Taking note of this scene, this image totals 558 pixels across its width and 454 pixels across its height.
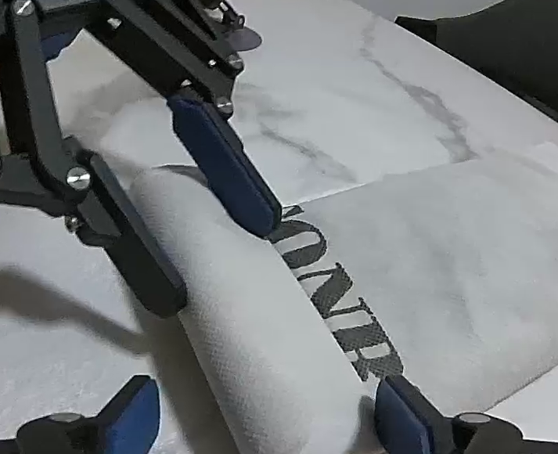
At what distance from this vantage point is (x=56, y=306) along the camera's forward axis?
19.6 centimetres

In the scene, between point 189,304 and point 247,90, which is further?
point 247,90

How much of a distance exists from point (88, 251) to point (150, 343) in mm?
54

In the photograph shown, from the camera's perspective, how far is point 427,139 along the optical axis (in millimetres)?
378

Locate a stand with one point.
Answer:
(242, 41)

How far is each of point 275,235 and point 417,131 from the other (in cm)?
20.8

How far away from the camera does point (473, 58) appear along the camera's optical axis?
1.16 metres

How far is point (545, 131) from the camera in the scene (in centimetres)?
45.7

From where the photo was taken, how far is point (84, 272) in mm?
213

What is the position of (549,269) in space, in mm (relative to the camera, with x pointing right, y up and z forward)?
(108, -16, 215)

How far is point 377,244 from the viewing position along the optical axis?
0.22 m

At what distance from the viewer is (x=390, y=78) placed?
1.514 ft

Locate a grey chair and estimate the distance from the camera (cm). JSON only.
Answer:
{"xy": [556, 55], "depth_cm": 104.4}

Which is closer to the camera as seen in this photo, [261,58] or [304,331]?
[304,331]

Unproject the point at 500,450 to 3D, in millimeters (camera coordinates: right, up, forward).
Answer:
(37, -37, 87)

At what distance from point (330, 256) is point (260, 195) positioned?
33mm

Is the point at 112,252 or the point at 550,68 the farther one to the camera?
the point at 550,68

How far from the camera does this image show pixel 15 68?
0.16m

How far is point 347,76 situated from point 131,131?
0.656 feet
